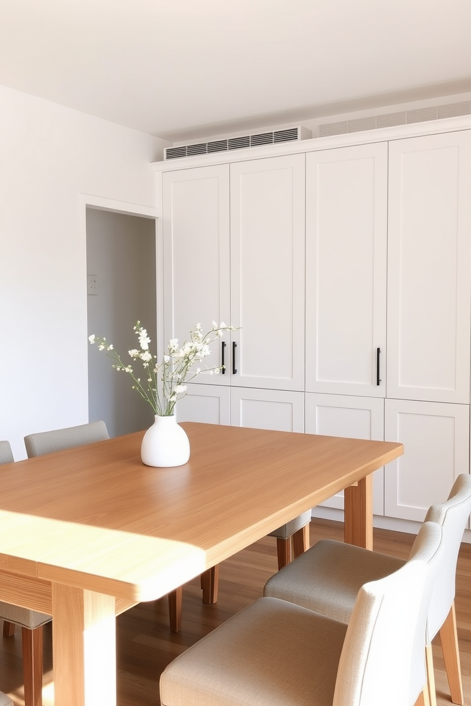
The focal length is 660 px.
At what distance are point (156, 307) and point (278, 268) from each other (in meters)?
1.28

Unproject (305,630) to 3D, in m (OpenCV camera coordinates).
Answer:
(0.17, 0.68, 1.61)

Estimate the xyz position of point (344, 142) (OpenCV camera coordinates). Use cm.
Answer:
(67, -129, 407)

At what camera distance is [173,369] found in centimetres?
455

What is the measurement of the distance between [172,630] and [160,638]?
7 centimetres

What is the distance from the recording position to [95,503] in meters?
1.72

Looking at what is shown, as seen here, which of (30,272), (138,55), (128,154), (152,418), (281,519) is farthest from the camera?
(152,418)

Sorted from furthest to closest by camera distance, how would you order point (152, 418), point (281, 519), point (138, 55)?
point (152, 418) > point (138, 55) > point (281, 519)

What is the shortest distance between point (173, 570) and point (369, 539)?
1.41 meters

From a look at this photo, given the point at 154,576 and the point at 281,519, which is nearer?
the point at 154,576

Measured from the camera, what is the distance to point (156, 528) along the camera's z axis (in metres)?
1.49

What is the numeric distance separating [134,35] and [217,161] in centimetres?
152

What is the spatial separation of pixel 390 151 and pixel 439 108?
41cm

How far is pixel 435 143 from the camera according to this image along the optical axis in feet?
12.4

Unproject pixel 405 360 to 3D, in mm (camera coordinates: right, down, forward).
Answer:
(1016, 48, 3953)

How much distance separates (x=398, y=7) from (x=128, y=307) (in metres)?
3.75

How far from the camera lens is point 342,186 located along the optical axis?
4.10 m

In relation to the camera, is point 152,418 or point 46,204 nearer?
point 46,204

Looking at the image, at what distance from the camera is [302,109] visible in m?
4.28

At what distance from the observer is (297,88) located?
3870mm

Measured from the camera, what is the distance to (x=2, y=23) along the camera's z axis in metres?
2.97

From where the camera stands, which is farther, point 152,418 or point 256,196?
point 152,418

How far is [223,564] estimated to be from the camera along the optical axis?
3.40 meters
